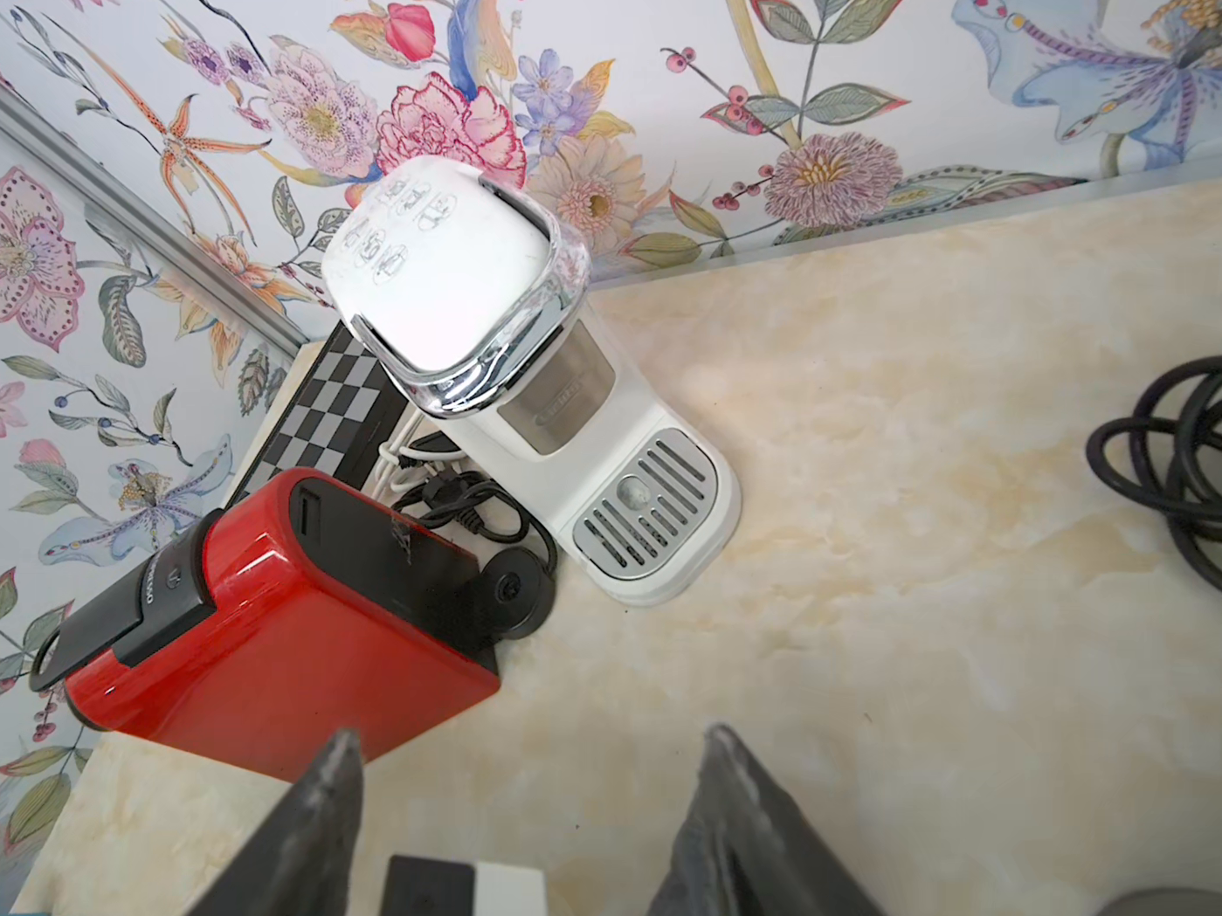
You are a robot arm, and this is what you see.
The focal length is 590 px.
- With the red coffee machine at column 301, row 621 in the right hand and the drip tray at column 651, row 505 in the left, each pinched across its width, which hand has the larger gap between its fingers, right arm or left arm?
- Right arm
- Would a sleeve tailored to the red coffee machine at column 301, row 621 be too loose on the drip tray at column 651, row 505?
- Yes
